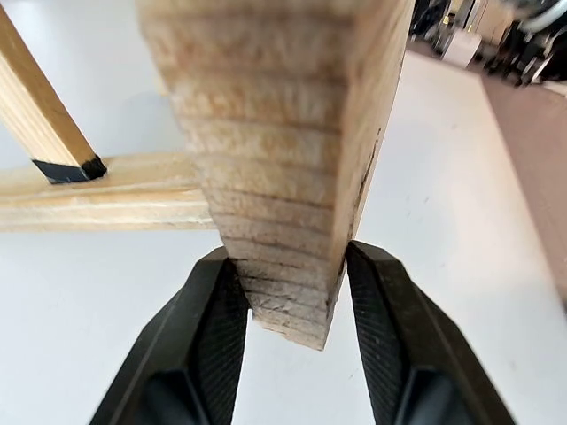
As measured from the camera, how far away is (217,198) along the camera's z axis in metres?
0.064

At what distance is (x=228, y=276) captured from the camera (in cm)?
7.5

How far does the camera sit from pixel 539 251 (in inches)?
9.84

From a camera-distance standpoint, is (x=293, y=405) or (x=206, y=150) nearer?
(x=206, y=150)

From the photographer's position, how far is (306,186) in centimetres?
5.7

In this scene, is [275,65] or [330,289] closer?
[275,65]

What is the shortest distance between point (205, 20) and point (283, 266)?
5.4cm

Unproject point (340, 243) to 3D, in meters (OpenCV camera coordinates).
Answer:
(0.013, 0.003, 0.073)

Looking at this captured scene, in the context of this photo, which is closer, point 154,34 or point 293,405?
point 154,34

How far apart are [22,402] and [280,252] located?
0.138m

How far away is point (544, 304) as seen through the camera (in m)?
0.206

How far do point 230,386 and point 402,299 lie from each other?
5.0cm

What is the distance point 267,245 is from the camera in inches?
2.75

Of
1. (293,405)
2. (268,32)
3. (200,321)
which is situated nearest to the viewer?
(268,32)

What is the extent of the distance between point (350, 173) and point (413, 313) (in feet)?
0.113

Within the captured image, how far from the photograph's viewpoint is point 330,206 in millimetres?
58

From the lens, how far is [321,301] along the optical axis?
0.266 feet

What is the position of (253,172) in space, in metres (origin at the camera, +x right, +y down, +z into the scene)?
(-0.008, -0.012, 0.057)

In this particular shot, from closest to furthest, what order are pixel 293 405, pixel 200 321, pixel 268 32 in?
pixel 268 32 → pixel 200 321 → pixel 293 405

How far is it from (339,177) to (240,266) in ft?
0.134

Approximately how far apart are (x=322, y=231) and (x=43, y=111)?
0.443 ft

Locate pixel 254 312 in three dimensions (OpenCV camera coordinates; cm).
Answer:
(-1.3, 2.9, 9.4)

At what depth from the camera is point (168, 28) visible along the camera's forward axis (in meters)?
0.040
